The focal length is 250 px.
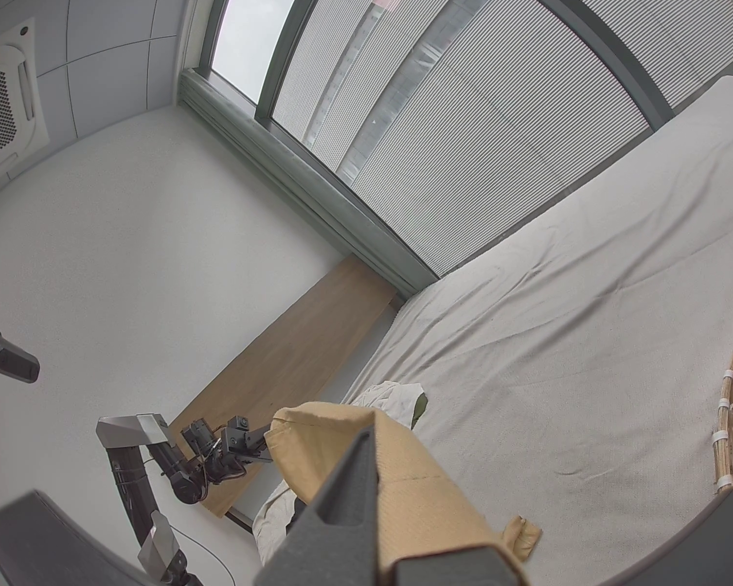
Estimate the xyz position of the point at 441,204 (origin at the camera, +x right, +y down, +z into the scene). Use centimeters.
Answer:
(38.9, -46.3, 123.7)

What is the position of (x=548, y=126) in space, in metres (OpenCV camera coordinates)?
(0.734, -0.688, 0.758)

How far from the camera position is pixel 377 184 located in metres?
1.374

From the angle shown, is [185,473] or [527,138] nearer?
[185,473]

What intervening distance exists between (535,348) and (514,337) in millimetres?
77

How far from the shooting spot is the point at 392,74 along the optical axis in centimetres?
96.2

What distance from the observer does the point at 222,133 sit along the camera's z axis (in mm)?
1463

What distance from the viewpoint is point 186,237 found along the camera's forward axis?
1.165m

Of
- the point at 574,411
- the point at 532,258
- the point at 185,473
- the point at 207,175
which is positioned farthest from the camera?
the point at 207,175

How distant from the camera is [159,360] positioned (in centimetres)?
88.5

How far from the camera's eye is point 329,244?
1.588m

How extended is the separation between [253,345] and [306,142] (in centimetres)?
125.3

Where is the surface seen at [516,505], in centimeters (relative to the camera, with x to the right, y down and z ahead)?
(17.6, 25.5, 21.3)

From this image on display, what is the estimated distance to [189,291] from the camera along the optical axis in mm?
1076

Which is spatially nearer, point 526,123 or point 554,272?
point 554,272

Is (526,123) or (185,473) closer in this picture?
(185,473)

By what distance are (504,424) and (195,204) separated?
1685mm

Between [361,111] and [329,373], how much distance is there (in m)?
1.350

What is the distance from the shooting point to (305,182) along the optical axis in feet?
4.593

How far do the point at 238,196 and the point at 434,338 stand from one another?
140.2 cm

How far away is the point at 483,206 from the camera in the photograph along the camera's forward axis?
111.5cm

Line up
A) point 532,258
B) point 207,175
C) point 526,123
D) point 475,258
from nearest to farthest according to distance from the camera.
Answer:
point 532,258 < point 526,123 < point 475,258 < point 207,175

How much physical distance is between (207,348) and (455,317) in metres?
1.048
